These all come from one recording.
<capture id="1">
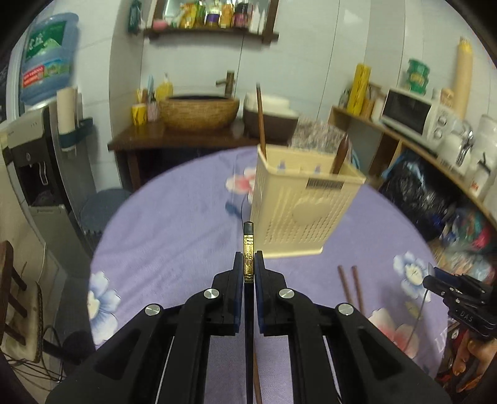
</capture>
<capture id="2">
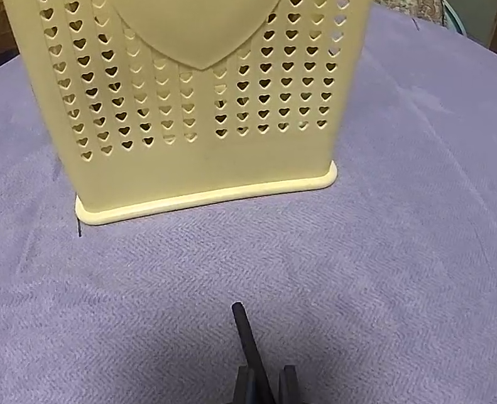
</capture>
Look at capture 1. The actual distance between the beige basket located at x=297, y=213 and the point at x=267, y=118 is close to 55.9 centimetres.
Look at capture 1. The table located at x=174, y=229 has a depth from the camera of 30.9 centimetres.
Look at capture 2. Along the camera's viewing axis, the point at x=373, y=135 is 23.3 centimetres out.
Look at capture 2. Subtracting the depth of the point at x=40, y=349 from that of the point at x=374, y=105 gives 13.4 centimetres.
